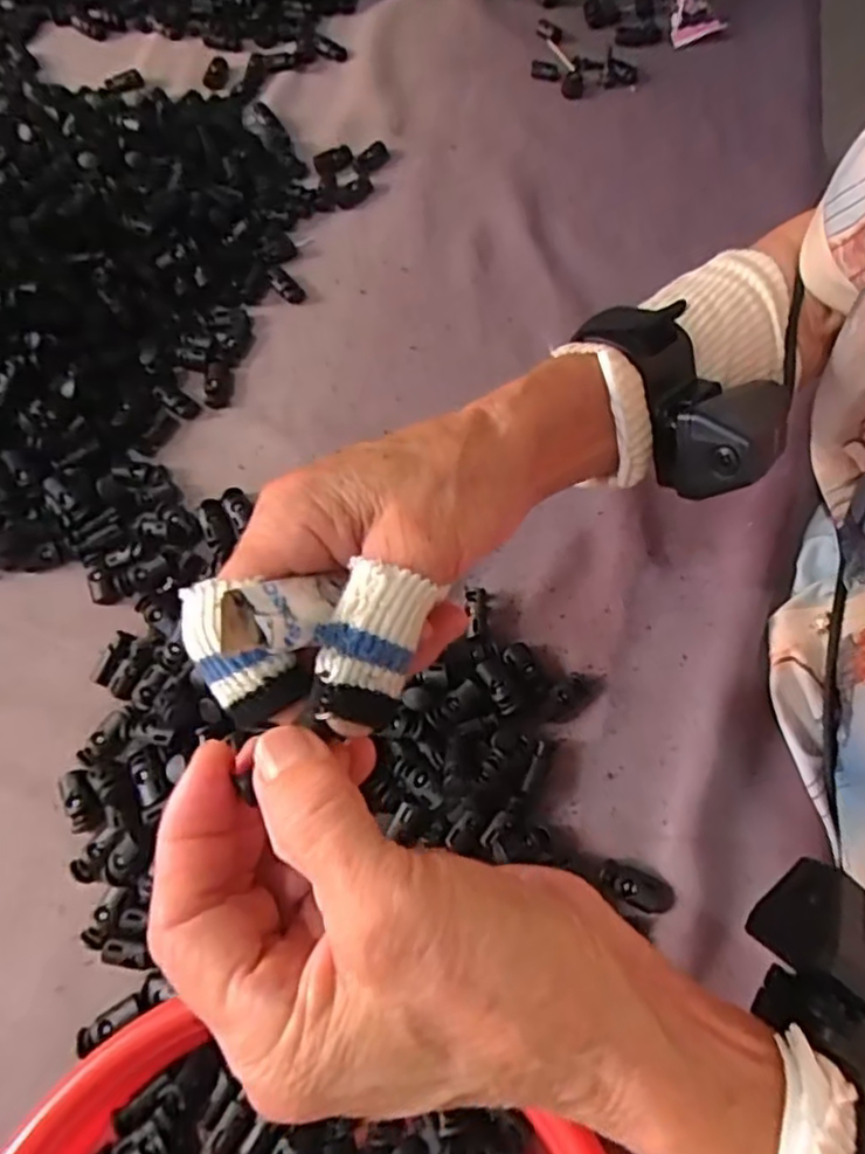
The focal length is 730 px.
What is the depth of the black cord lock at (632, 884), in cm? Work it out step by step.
Endpoints: (598, 875), (675, 902)
Actual span ≈ 3.6 cm
Apparent span = √((675 − 598)² + (902 − 875)²) = 82 px
Distance = focal length × actual span ÷ apparent span = 730 × 3.6 ÷ 82 = 32.0 cm
